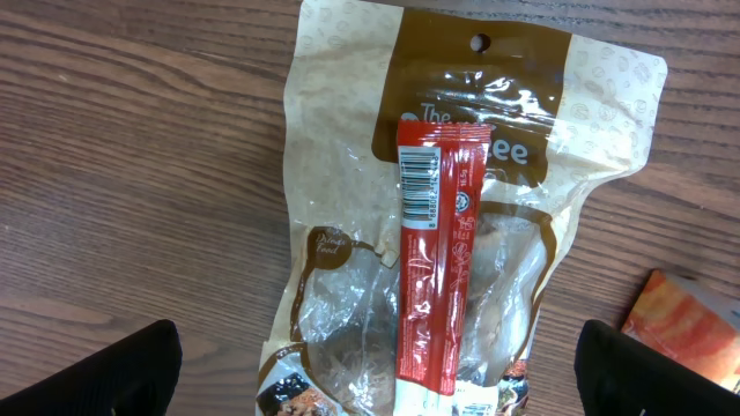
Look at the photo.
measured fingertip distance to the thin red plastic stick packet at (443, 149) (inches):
3
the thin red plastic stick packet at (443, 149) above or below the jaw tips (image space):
above
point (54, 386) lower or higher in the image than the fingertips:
lower
